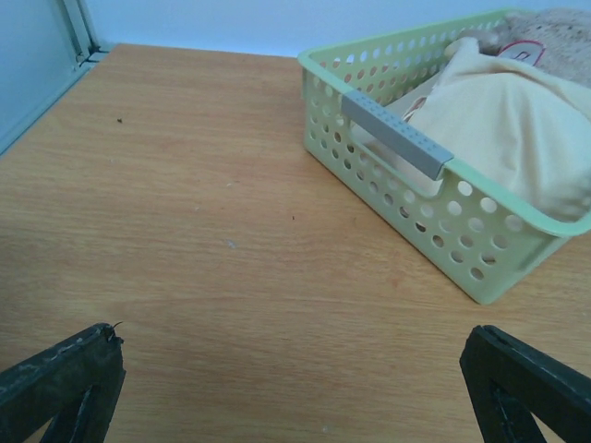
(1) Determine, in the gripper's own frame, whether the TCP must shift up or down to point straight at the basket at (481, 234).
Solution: Move down.
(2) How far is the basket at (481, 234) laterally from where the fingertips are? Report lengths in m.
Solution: Around 0.101 m to the right.
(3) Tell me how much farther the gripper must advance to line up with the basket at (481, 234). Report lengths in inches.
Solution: The basket at (481, 234) is 4.1 in ahead.
